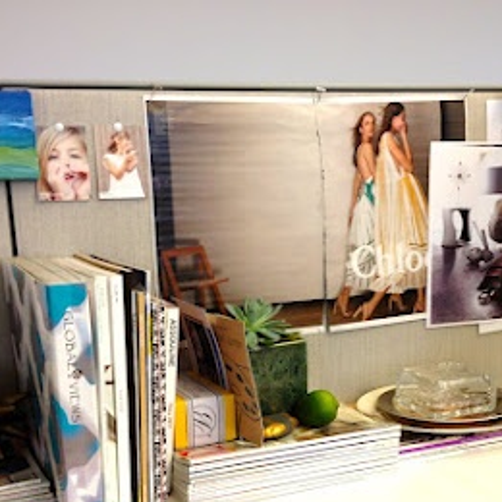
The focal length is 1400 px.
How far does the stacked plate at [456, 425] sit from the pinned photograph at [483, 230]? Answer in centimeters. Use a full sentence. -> Between the pinned photograph at [483, 230] and the stacked plate at [456, 425], the distance is 33.3 cm.
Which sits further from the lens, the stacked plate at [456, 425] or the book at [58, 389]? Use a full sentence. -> Between the stacked plate at [456, 425] and the book at [58, 389], the one that lies farther from the camera is the stacked plate.
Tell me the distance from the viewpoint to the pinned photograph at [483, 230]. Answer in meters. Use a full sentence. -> The camera is separated from the pinned photograph at [483, 230] by 2.115 m.
